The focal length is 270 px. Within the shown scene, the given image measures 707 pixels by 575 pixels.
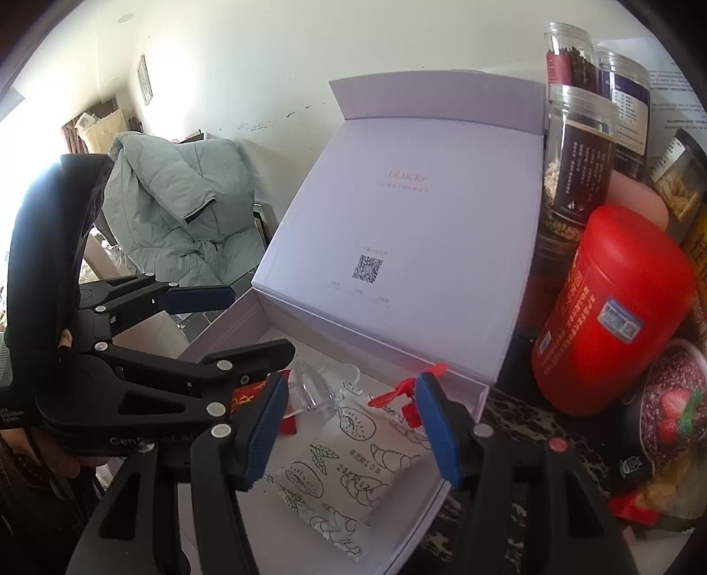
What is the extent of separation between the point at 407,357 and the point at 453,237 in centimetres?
8.9

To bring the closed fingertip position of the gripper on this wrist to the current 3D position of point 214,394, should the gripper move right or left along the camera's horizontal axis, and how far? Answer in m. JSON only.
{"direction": "left", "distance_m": 0.056}

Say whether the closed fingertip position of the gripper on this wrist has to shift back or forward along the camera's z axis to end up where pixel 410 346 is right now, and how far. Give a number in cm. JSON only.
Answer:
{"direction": "forward", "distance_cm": 4.4}

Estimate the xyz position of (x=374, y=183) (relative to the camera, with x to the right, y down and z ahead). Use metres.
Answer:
(0.020, -0.108, 0.221)

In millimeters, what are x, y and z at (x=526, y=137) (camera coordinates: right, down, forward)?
(158, -152, 171)

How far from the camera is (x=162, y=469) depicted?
55mm

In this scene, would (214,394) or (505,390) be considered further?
(505,390)

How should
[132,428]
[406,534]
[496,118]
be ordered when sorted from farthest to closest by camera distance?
[496,118] > [406,534] > [132,428]

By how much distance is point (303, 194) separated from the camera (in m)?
0.255

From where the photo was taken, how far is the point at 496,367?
0.147m

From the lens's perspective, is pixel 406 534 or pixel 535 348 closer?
pixel 406 534

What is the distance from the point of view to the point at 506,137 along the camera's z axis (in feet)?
0.590

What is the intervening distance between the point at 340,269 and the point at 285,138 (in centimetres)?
53.5

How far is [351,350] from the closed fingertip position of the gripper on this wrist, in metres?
0.087

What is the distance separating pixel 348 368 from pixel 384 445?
0.322ft

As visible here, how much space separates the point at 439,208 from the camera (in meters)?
0.189

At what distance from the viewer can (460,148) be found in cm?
19.5

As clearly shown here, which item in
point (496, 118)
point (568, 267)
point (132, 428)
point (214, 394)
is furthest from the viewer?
point (496, 118)

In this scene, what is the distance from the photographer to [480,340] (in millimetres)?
155

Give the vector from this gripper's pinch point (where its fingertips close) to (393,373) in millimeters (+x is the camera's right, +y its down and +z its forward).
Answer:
(31, 14, 71)

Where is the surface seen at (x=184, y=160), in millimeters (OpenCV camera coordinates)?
(-504, -440, 618)

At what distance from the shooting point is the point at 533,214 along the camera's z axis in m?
0.157

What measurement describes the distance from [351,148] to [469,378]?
24.1 centimetres

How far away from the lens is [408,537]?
109mm

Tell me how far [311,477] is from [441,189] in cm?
22.1

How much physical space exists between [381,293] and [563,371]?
0.505 feet

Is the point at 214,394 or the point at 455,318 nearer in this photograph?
the point at 214,394
